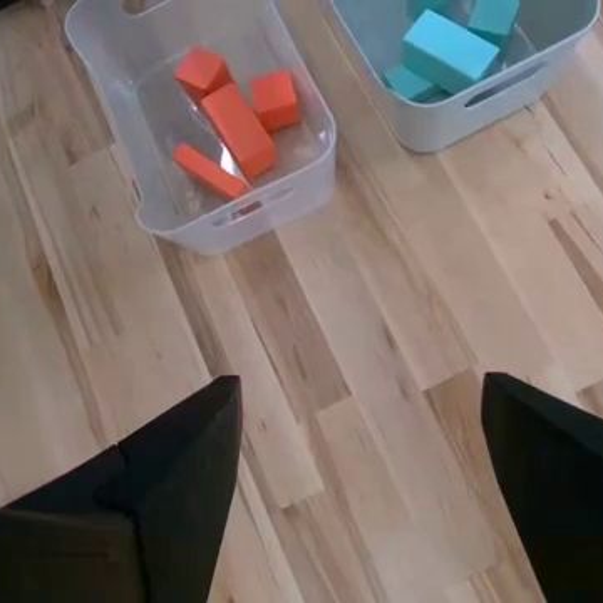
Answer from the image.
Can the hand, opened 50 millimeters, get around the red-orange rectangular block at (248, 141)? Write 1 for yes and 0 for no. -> 1
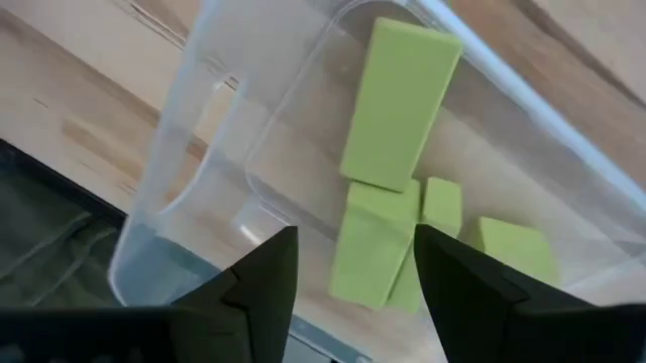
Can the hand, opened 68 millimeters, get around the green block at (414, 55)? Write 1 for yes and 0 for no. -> 1
